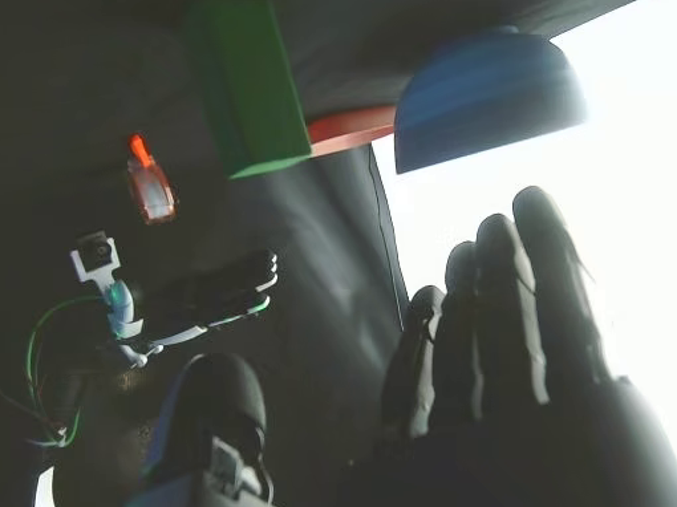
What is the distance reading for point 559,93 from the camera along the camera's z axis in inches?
8.52

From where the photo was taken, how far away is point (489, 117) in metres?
0.226

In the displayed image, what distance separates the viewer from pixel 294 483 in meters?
0.702

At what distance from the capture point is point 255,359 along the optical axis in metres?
0.739

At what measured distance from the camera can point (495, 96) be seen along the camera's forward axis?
22.4 cm

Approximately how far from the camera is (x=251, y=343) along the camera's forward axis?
0.743 m

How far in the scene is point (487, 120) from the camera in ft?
0.743
